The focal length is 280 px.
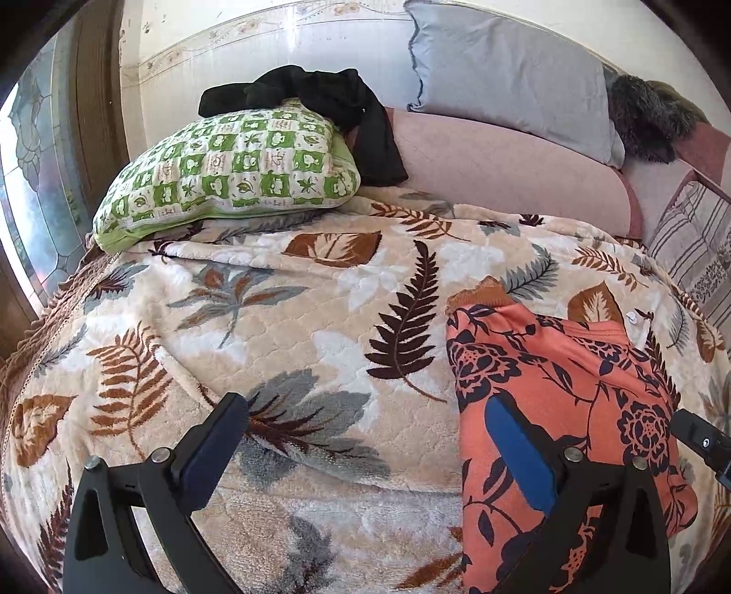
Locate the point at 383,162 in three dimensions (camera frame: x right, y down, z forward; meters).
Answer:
(0.034, -0.278, 0.461)

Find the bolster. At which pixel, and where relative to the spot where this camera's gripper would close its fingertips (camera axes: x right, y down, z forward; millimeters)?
[503,160], offset (281, -347, 325)

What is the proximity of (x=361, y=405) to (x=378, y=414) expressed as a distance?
1.5 centimetres

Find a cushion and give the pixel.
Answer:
(512, 78)

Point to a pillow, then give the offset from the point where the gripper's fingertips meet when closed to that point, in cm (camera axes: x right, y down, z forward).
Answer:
(229, 174), offset (-20.3, -24.5, 21.6)

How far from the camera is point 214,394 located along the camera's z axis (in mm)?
193

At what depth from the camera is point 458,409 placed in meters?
0.211

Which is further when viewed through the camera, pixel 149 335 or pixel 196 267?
pixel 196 267

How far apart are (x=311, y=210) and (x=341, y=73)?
1.056 feet

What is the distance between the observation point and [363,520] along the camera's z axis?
14.3cm

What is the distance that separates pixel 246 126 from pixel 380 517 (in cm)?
52.4

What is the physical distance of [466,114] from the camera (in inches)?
19.49

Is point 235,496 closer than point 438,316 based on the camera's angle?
Yes

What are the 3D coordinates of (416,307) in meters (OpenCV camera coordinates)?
(0.056, -0.007, 0.301)

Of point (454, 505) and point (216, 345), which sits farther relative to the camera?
point (216, 345)

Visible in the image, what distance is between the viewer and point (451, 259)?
1.212ft

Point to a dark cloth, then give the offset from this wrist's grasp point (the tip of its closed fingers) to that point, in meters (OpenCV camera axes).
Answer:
(329,96), offset (-0.070, -0.468, 0.300)

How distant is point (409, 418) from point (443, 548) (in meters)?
0.106

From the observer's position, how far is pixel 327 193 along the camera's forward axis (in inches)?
15.40

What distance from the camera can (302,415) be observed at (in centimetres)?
20.4

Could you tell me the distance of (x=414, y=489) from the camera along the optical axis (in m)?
0.154
